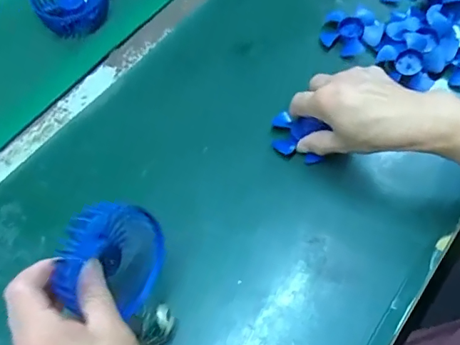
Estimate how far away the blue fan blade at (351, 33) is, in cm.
53.5
